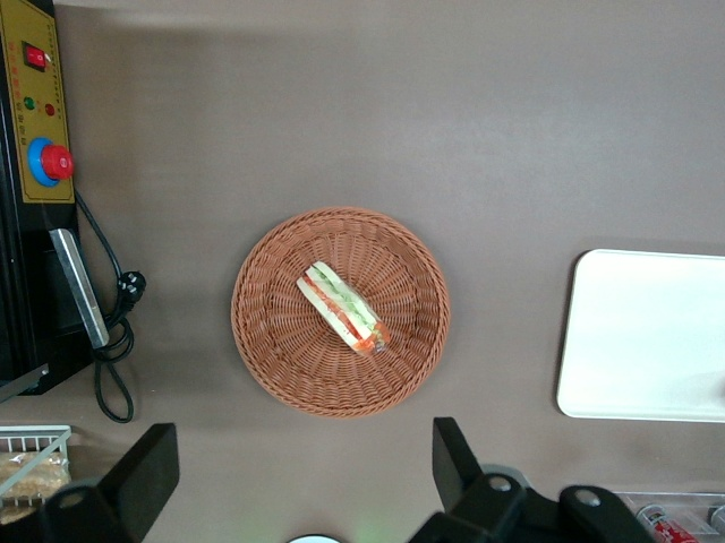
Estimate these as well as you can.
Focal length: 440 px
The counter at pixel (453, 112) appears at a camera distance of 0.608 m.
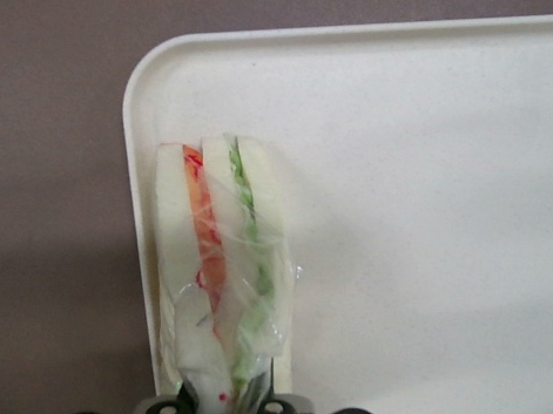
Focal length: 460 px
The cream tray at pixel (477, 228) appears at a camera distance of 0.219 m.
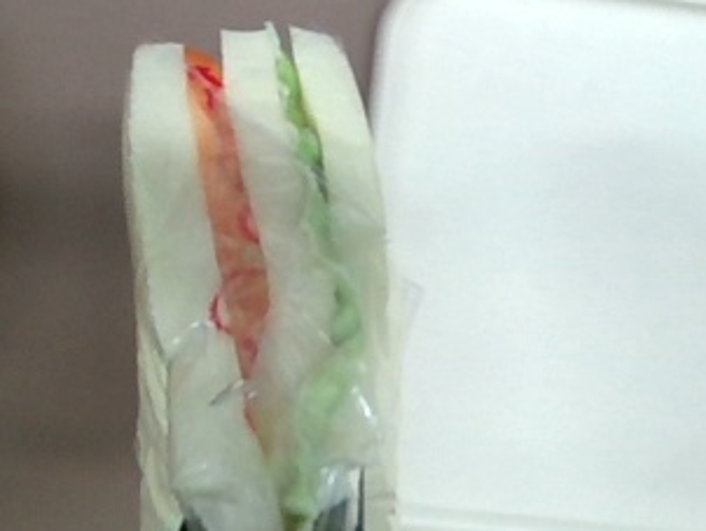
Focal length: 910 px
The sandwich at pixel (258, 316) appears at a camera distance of 0.149 m.
